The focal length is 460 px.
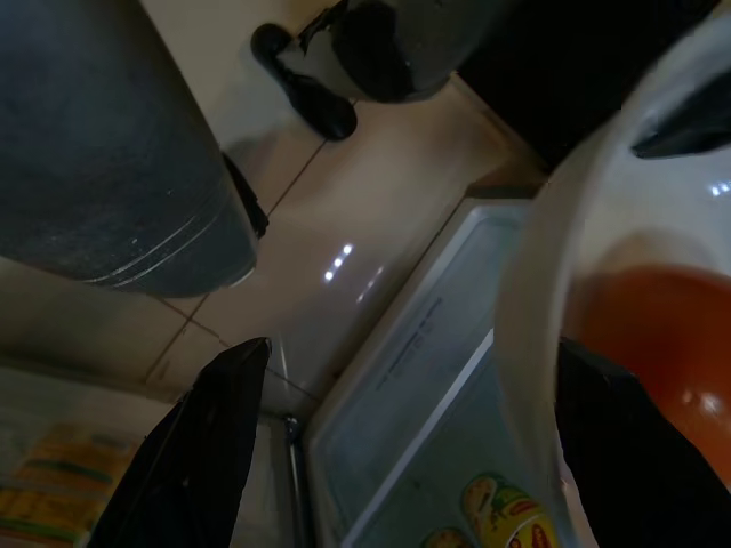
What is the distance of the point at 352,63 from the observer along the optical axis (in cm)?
40.5

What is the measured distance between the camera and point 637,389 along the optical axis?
8.2 centimetres

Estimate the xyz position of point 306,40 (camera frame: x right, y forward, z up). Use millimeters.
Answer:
(-61, 481, 236)

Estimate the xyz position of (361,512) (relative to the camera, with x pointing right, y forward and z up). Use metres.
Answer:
(-0.004, 0.533, -0.284)

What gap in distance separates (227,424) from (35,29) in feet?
0.30

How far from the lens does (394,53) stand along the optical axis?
0.38 meters

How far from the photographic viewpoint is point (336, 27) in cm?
39.4

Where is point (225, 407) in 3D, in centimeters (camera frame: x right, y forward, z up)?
(-2.5, 8.4, -2.6)

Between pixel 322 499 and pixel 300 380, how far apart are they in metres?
0.20

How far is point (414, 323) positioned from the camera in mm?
728

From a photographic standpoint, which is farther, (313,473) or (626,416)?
(313,473)

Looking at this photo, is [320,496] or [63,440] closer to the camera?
[63,440]

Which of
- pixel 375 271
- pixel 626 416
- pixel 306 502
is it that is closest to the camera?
pixel 626 416

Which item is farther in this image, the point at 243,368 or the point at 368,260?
the point at 368,260

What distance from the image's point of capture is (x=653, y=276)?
0.460 ft

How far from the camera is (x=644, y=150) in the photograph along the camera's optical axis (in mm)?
138

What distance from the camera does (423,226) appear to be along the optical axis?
31.50 inches

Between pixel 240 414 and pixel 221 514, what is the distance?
18 millimetres

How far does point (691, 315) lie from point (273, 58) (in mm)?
681

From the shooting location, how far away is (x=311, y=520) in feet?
2.03

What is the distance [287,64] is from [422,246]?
1.178 ft

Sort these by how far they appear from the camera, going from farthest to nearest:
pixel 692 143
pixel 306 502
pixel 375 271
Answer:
pixel 375 271 > pixel 306 502 > pixel 692 143

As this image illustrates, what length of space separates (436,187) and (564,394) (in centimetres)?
72.6
